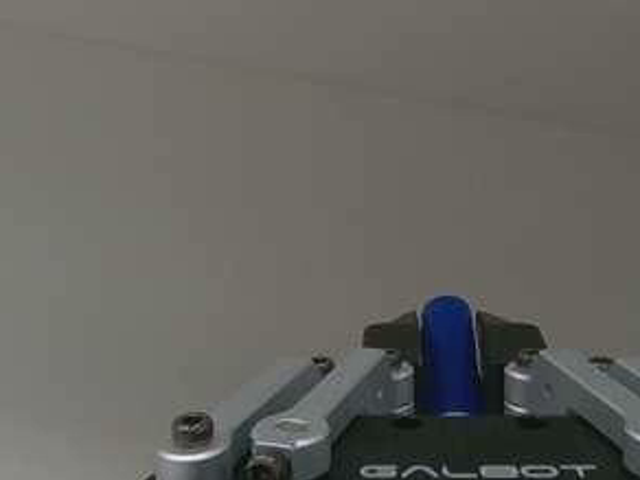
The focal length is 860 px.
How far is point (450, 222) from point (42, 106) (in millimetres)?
201

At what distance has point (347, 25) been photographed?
27.9 centimetres

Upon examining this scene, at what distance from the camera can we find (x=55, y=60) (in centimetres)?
41.4

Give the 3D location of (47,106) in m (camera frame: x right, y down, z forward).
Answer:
(-0.129, -0.065, 0.417)

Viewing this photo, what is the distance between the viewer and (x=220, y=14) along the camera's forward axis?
30.4 cm

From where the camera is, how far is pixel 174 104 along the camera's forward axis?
16.02 inches

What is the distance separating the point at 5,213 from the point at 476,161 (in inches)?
8.85

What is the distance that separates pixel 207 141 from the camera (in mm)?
406

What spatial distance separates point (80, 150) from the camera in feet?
1.37

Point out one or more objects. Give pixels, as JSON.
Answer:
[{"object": "blue pen", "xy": [448, 360]}]

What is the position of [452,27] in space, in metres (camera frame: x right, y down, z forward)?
(0.040, -0.065, 0.254)

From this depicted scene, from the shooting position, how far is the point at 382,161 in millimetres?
391

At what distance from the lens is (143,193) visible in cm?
41.3
